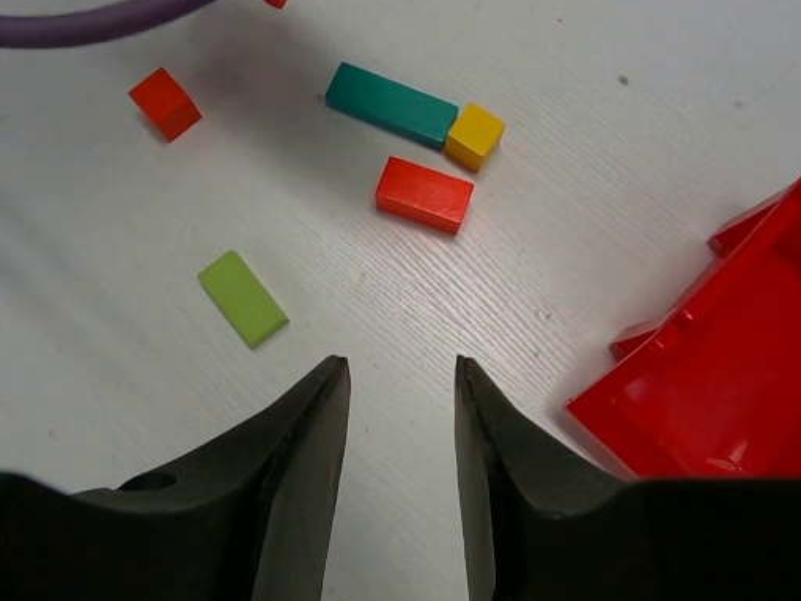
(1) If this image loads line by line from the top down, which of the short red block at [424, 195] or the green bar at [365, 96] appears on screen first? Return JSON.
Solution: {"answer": "the green bar"}
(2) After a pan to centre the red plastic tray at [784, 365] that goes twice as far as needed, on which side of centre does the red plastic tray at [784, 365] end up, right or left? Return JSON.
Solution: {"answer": "left"}
